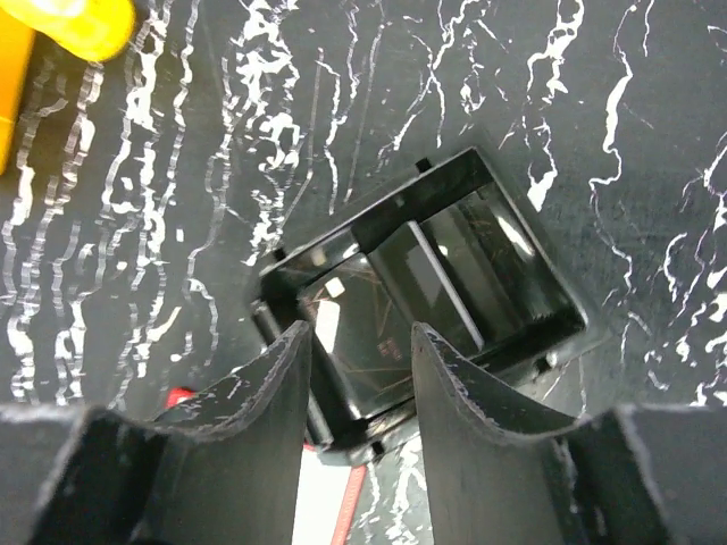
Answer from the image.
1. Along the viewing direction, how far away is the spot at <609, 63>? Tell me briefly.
Estimated at 10.9 in.
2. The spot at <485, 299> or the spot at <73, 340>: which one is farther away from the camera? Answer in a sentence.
That's the spot at <73, 340>.
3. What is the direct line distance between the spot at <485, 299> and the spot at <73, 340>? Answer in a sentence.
They're about 13.2 in apart.
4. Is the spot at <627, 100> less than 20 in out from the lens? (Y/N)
Y
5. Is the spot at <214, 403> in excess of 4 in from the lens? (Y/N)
N
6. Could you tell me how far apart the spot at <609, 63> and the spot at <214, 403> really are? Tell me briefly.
About 12.2 in apart.
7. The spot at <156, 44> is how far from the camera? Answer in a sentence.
The spot at <156, 44> sits about 14.4 in away.
